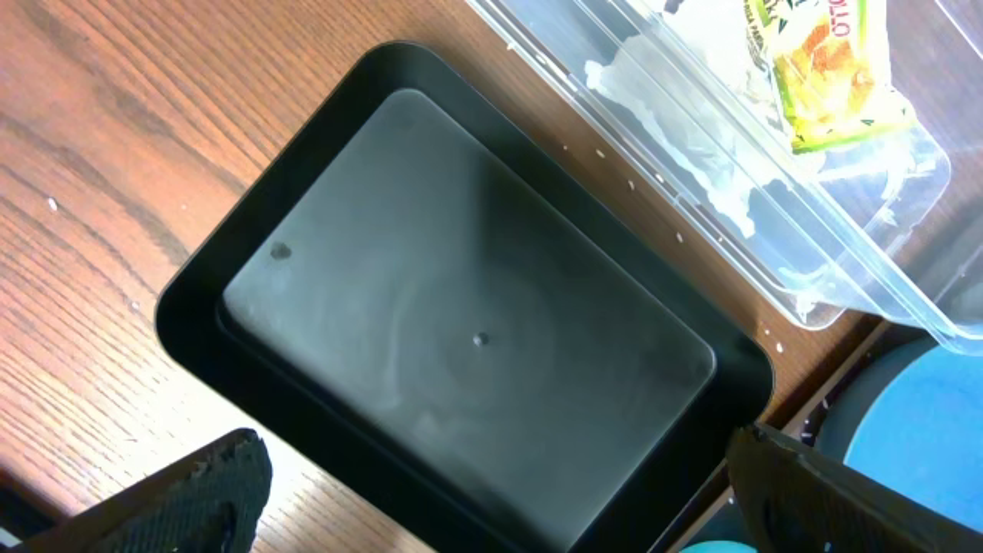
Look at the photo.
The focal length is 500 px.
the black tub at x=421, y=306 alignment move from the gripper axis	Left by 4.1 centimetres; down by 6.5 centimetres
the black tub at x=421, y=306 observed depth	27.8 centimetres
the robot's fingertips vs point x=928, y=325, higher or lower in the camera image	Lower
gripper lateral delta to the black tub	Left by 4.1 centimetres
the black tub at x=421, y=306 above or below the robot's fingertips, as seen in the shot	Above
